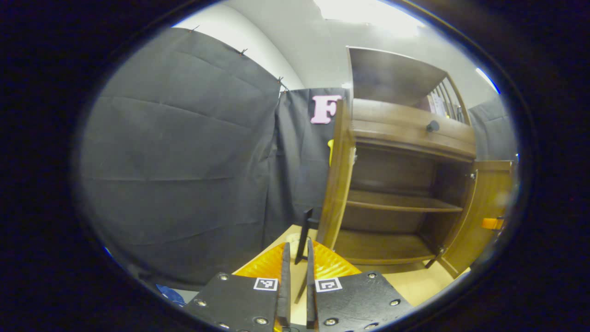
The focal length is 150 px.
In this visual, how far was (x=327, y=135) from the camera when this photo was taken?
4.156 ft

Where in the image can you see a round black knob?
(432, 126)

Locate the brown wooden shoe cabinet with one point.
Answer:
(406,133)
